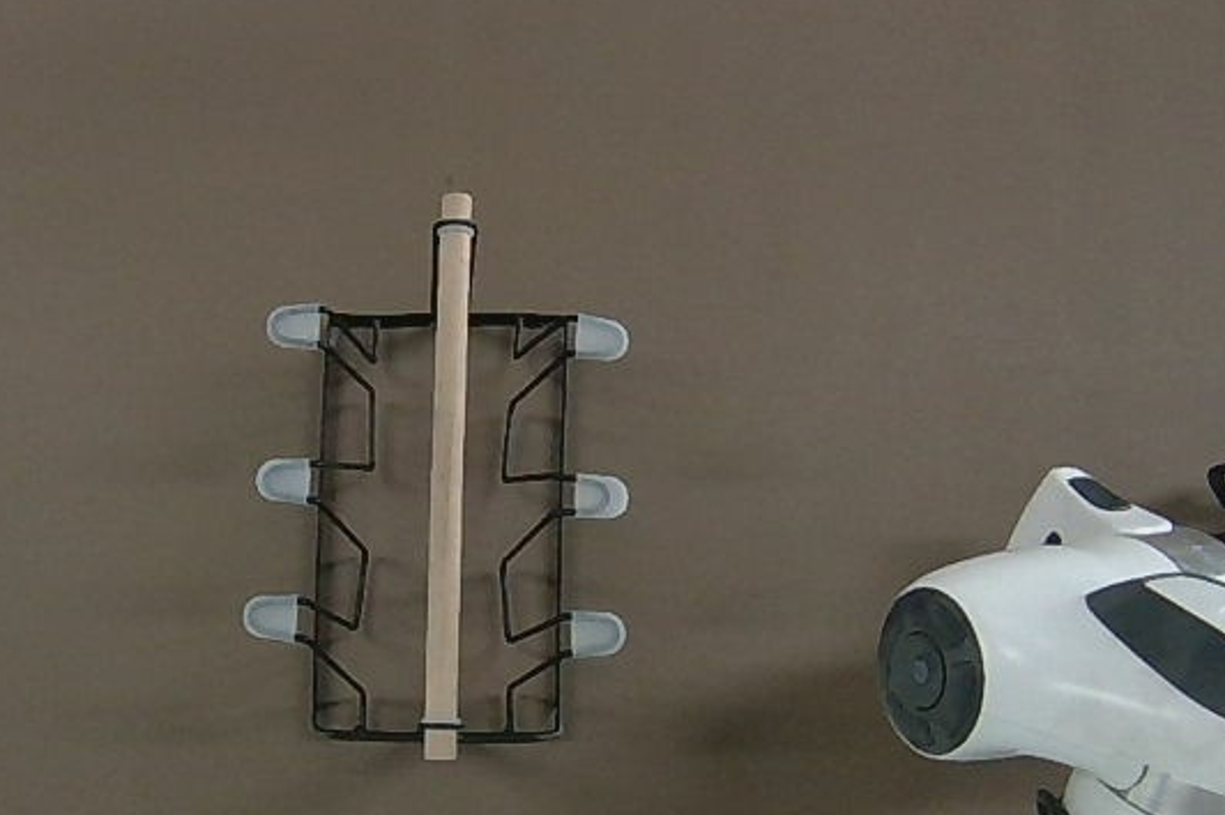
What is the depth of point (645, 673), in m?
0.849
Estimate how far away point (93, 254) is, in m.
0.878
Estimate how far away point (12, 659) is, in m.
0.851
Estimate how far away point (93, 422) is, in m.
0.867
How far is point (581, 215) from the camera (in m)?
0.879
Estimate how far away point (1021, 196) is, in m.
0.878
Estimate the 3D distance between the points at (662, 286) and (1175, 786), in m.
0.397
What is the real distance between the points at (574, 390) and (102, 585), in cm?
27.9
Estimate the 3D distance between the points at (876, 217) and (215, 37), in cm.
38.4
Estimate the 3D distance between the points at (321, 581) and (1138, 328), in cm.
47.3
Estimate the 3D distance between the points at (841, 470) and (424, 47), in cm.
33.1
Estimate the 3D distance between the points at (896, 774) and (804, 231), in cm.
30.2
